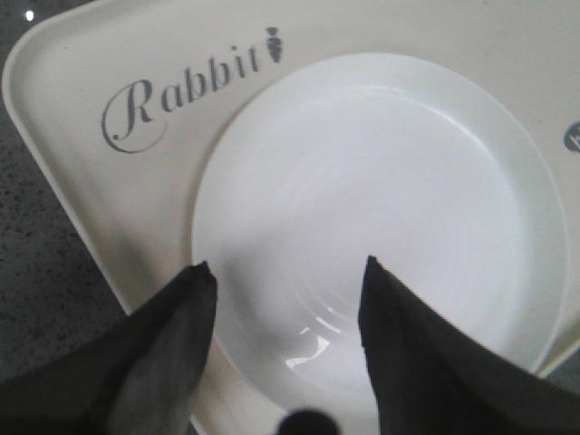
Depth to the plate at [381, 227], please. (Unit: centimetres)
22.5 cm
What depth does the camera see point [530, 275] at (centimetres)?
23.2 cm
Give me the depth of point [125, 139]. (Unit: centimetres)
20.8 cm
